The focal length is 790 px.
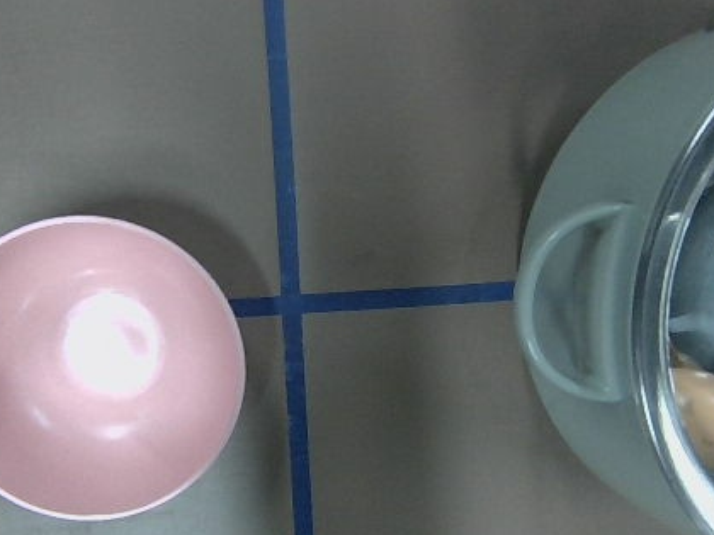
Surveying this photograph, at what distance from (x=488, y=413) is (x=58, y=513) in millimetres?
218

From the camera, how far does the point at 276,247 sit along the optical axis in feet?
1.288

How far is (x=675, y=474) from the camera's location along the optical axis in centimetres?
28.2

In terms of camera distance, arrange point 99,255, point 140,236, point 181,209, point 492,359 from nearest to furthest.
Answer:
point 140,236, point 99,255, point 181,209, point 492,359

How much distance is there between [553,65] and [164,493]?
0.915 feet

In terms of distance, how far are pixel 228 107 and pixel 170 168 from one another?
0.134ft

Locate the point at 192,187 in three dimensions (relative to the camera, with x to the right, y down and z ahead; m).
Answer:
(-0.081, -0.039, 0.385)

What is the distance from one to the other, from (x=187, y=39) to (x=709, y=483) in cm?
29.4

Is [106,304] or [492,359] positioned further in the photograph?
[492,359]

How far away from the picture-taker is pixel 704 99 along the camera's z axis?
0.285m

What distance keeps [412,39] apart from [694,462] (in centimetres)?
23.1

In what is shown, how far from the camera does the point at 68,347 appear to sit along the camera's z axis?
37.8 centimetres

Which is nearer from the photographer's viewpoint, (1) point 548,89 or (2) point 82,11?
(2) point 82,11

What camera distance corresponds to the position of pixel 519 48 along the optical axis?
40.0cm

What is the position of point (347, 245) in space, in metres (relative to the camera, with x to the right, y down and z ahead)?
(-0.005, -0.011, 0.397)

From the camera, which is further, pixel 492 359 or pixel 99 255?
pixel 492 359

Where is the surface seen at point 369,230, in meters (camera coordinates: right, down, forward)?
(0.006, -0.019, 0.398)

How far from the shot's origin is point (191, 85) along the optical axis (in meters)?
0.381

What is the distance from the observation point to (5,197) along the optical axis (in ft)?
1.226

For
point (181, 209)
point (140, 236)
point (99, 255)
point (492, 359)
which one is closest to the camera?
point (140, 236)

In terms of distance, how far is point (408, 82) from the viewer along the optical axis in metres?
0.394

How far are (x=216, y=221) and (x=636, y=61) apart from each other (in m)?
0.225

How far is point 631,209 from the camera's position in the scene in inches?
11.27
